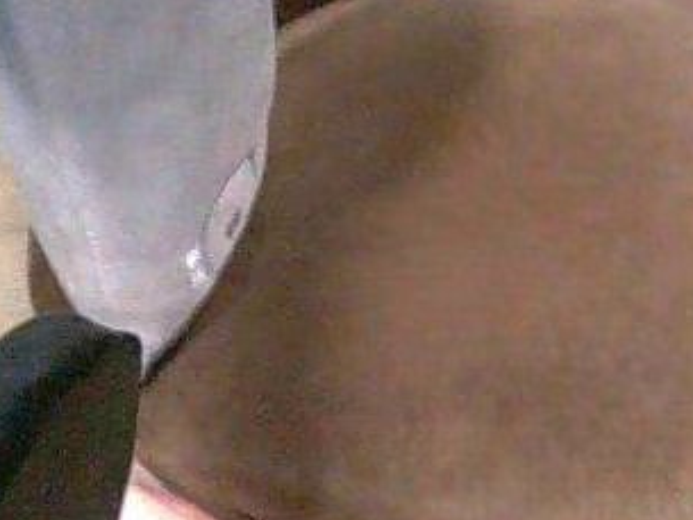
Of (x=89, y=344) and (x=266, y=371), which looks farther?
(x=266, y=371)

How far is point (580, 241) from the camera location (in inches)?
21.64

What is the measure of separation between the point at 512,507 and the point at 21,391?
0.435 metres

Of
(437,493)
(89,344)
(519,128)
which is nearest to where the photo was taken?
(89,344)

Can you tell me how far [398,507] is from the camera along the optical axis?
19.42 inches

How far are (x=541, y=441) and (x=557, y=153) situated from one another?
0.661 ft

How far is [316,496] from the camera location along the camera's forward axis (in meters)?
0.507

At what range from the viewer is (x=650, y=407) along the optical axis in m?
0.489

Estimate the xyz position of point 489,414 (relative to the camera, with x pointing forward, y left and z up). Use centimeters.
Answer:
(50.0, -7.8, -8.4)

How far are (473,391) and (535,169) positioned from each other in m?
0.164

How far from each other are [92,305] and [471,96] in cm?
29.7

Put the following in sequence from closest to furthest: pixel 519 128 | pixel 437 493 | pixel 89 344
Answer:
1. pixel 89 344
2. pixel 437 493
3. pixel 519 128

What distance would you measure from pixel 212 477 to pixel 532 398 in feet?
0.606

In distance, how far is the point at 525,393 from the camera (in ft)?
1.645

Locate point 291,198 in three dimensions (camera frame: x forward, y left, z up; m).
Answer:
(0.611, 0.036, 0.040)

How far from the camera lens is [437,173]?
601mm

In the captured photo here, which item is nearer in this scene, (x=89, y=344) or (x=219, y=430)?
(x=89, y=344)

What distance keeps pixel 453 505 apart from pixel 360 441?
2.40 inches

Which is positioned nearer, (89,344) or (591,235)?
(89,344)

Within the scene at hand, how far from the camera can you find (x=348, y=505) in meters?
0.501

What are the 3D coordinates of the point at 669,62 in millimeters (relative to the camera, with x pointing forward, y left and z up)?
(651, -228, 140)

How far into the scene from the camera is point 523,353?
51.3cm

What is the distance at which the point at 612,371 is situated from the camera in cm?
50.1
